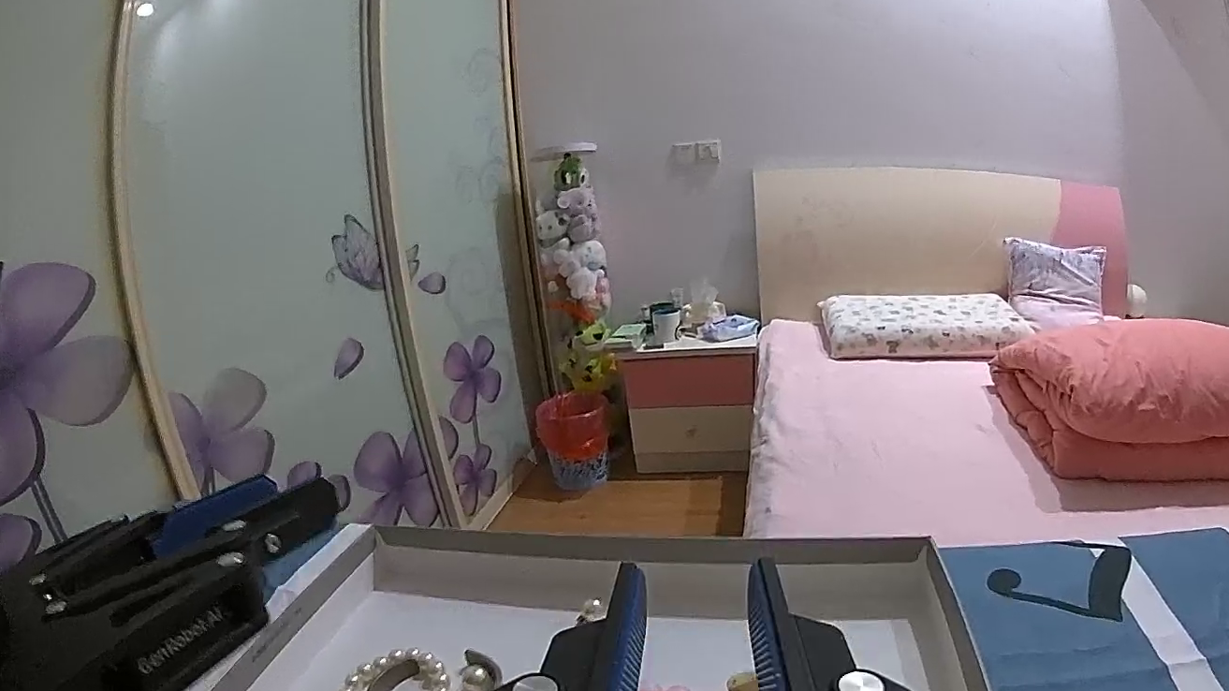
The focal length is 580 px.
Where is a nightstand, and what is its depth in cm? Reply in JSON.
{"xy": [690, 394], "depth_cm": 193.4}
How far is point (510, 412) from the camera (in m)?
2.04
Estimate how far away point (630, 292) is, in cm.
218.3
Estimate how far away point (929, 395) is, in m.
1.37
